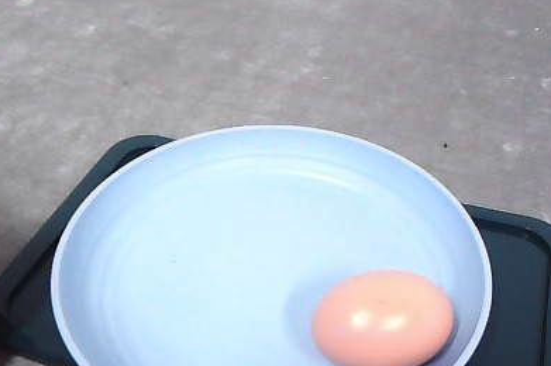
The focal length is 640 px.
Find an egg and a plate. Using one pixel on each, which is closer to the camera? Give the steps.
Egg: pixel (385, 320), depth ≈ 25.5 cm
Plate: pixel (193, 269), depth ≈ 31.8 cm
Compare the depths: 25.5 < 31.8
Closer to the camera: egg
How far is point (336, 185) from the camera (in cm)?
35.2
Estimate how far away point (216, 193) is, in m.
0.350
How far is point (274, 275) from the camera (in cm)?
31.7
